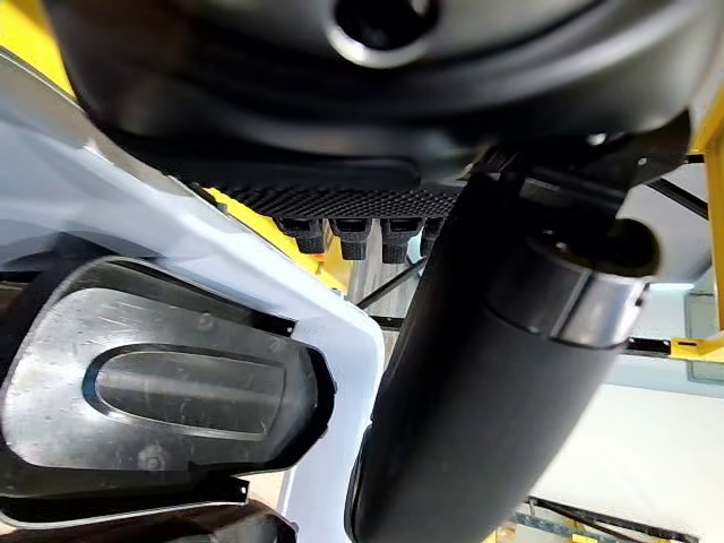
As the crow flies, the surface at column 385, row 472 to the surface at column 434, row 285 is 0.05 meters.
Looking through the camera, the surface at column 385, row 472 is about 0.09 meters away.
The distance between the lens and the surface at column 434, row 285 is 0.07 meters.
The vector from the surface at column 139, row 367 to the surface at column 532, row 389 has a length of 0.28 meters.
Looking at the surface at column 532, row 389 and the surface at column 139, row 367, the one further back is the surface at column 139, row 367.
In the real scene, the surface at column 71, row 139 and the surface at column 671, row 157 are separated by 0.19 meters, point to point.
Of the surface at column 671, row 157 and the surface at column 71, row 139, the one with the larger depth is the surface at column 71, row 139.
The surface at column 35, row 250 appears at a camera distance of 0.22 meters.
